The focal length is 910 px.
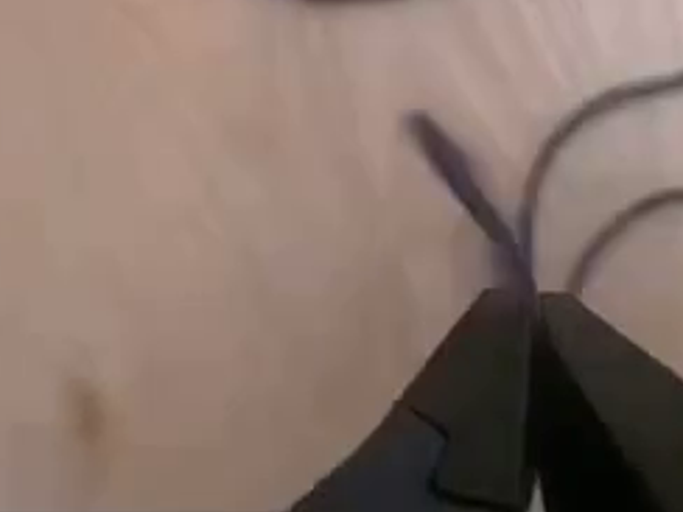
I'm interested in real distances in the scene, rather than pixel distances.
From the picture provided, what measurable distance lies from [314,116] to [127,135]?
1.54 inches

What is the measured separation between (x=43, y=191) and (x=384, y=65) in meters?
0.074

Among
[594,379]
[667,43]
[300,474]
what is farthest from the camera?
[300,474]

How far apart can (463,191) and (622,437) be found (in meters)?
0.097

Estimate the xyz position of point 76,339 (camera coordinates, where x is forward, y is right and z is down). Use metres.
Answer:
(0.188, -0.051, 0.016)

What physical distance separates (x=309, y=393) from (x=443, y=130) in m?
0.055

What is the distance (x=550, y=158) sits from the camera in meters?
0.159

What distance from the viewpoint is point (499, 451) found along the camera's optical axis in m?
0.067

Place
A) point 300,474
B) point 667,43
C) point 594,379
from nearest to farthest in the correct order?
1. point 594,379
2. point 667,43
3. point 300,474

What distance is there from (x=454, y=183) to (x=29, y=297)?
0.089m

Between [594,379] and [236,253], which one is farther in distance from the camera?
[236,253]

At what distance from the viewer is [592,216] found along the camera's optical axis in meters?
0.157

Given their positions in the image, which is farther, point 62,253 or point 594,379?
point 62,253

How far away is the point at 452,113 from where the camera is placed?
0.165 metres

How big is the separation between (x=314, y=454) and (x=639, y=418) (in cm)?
10.7

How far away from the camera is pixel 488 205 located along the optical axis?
0.534ft

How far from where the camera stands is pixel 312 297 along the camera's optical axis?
0.568 feet

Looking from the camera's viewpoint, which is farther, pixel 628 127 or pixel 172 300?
pixel 172 300

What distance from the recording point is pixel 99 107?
18.7 centimetres

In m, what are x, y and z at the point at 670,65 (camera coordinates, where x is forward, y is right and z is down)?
(0.153, 0.058, -0.034)

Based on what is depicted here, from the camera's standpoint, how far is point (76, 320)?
0.188 metres

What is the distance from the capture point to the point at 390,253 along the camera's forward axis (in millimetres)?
168

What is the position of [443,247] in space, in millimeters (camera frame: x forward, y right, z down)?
(165, 19, -2)
